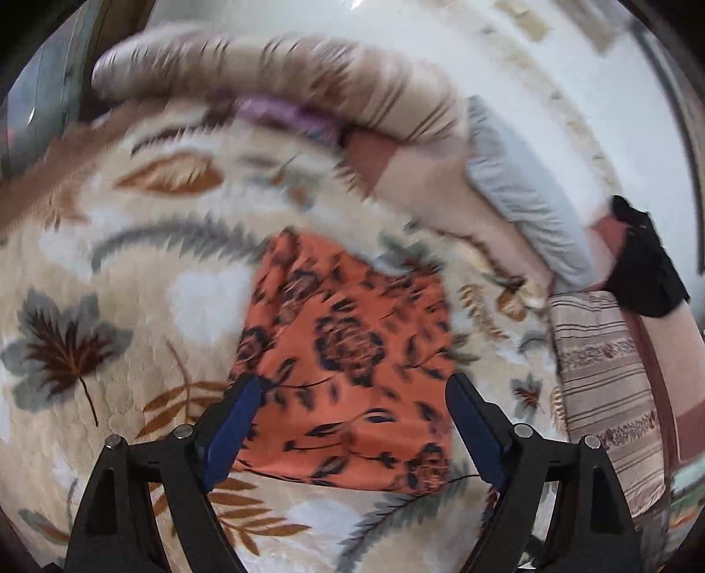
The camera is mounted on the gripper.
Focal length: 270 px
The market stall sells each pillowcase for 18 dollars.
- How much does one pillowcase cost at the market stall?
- 18 dollars
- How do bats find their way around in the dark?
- Most bats use echolocation, making high-pitched calls and listening for the echoes.
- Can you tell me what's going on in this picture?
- A two-fingered gripper is held over a folded orange cloth with dark flowers, which lies on a leaf-patterned cover with cushions and a bolster around it.
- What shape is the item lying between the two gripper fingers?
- It is roughly rectangular.
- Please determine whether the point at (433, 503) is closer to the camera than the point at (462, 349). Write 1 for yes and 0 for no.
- 1
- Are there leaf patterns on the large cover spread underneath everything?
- Yes, there are.
